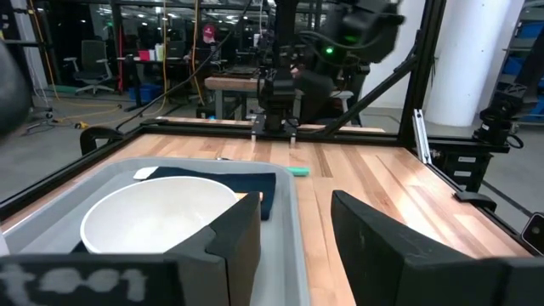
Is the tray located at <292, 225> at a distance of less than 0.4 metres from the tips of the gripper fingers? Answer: yep
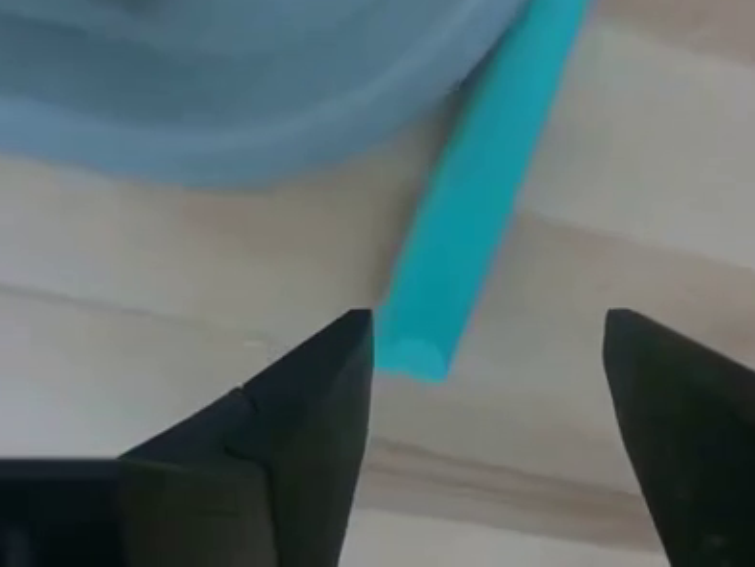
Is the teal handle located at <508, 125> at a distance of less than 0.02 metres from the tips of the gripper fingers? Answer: nope
